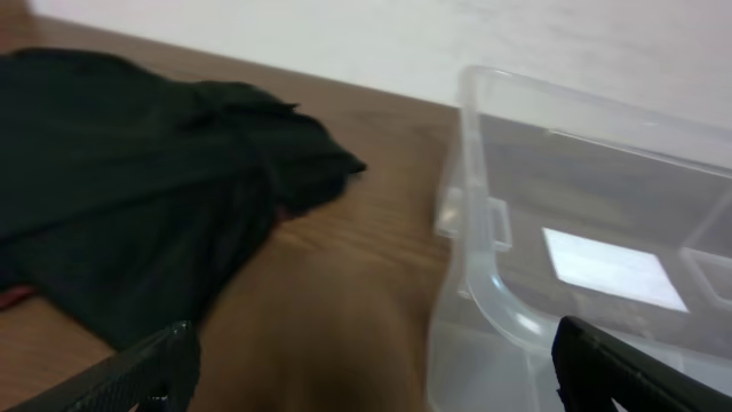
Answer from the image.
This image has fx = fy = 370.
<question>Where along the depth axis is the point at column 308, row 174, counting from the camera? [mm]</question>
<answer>322 mm from the camera.</answer>
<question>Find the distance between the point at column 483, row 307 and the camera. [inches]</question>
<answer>The camera is 5.5 in from the point at column 483, row 307.</answer>
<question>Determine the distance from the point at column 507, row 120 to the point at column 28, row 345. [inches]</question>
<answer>Looks like 15.5 in.</answer>
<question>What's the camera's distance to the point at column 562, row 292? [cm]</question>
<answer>Maybe 32.1 cm.</answer>
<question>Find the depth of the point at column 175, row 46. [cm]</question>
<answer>Approximately 56.7 cm.</answer>
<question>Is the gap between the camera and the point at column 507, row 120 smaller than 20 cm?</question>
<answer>No</answer>
